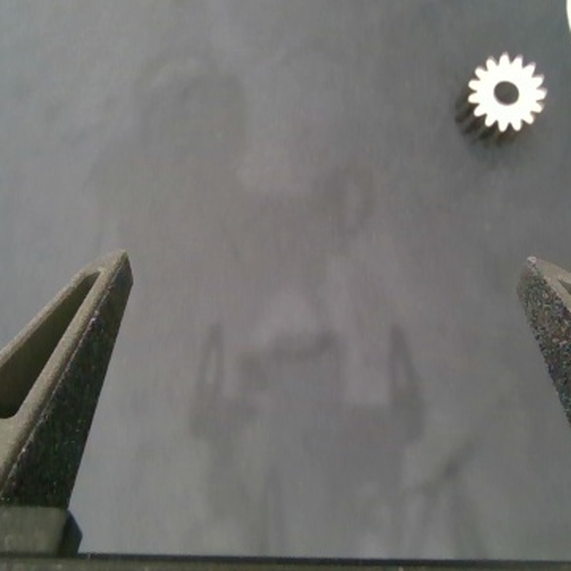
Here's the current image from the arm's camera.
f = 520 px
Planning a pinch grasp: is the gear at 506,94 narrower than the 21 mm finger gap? No
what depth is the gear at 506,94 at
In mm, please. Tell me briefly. It's roughly 287 mm from the lens.
